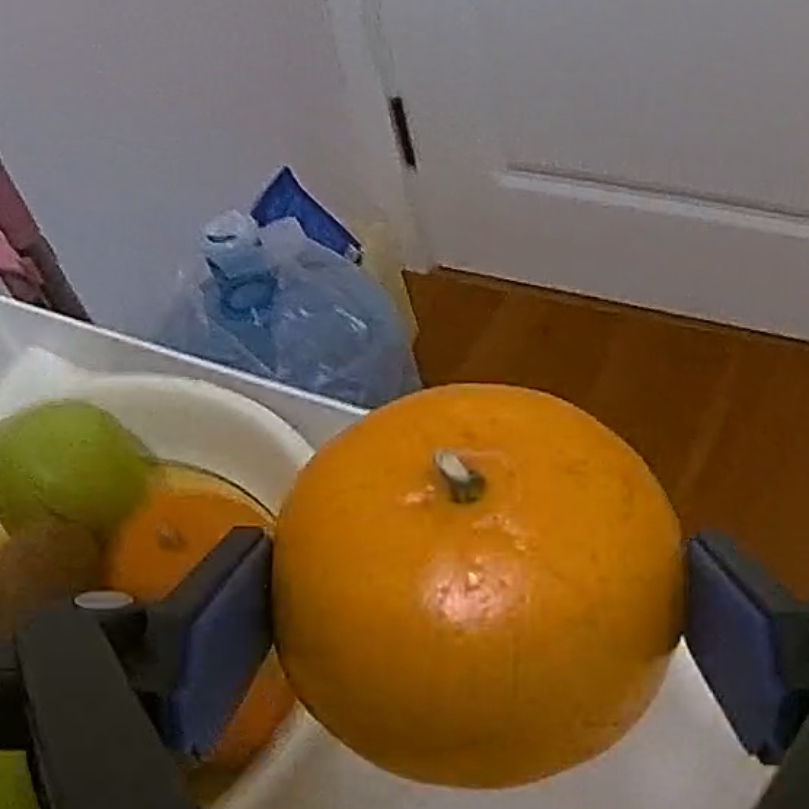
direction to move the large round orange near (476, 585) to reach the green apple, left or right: left
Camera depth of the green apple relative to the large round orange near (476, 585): farther.
